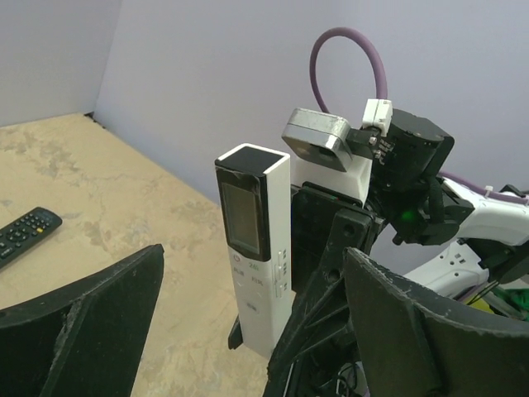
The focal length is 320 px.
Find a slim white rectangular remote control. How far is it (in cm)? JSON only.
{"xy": [252, 173], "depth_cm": 14.2}
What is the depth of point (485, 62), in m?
0.579
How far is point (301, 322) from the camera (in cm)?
21.4
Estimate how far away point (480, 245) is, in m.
0.486
